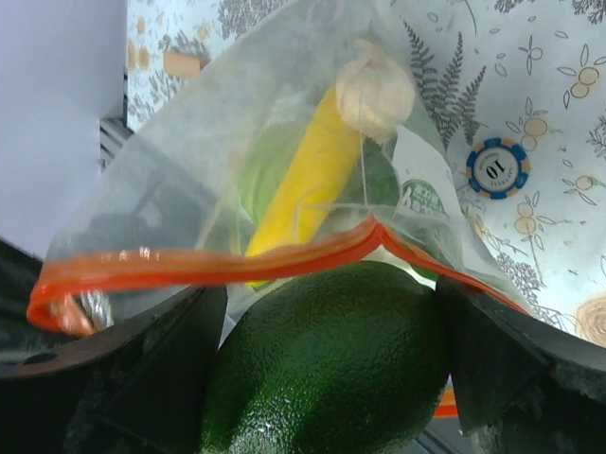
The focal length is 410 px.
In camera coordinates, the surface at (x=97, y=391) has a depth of 70 millimetres.
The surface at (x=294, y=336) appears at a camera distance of 107 millimetres.
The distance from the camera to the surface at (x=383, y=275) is 120 millimetres.
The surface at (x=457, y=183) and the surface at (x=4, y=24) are 586 millimetres apart.
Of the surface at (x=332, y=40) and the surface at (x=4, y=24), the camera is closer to the surface at (x=332, y=40).
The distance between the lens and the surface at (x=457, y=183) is 277 millimetres.
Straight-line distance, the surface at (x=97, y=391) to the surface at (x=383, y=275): 78 millimetres.
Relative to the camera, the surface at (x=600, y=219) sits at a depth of 221 millimetres.
